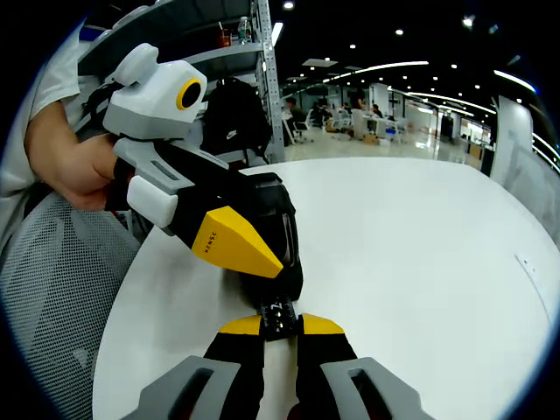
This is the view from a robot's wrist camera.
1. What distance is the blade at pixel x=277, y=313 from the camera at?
11.4 centimeters
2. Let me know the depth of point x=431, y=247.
17.2 centimeters
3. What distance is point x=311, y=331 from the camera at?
8.1 centimeters
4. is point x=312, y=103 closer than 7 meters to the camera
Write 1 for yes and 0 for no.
1
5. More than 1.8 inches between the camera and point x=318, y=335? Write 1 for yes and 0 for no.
1
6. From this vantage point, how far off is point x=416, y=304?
12.0 centimeters
